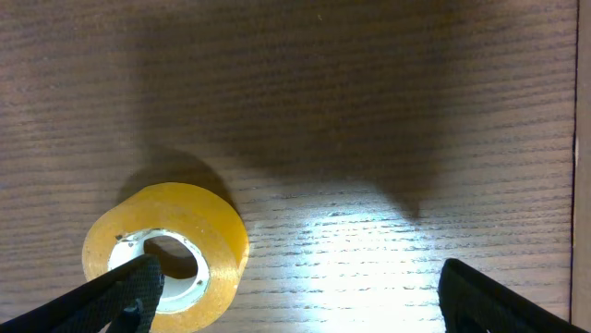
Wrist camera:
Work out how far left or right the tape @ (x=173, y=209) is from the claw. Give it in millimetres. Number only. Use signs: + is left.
40
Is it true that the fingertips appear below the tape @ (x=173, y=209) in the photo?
yes
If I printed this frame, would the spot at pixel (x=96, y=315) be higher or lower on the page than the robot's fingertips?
lower
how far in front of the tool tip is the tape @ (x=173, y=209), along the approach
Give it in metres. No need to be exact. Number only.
0.01
